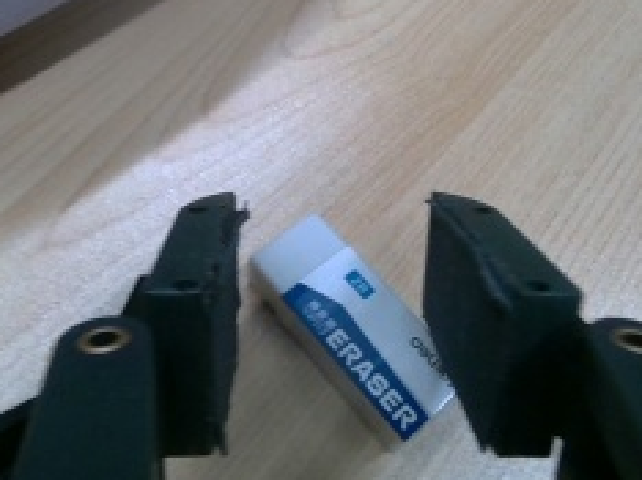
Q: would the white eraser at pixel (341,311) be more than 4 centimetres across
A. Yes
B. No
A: B
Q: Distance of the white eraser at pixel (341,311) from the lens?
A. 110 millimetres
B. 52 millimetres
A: A
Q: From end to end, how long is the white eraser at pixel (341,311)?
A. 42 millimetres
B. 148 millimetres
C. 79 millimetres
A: A
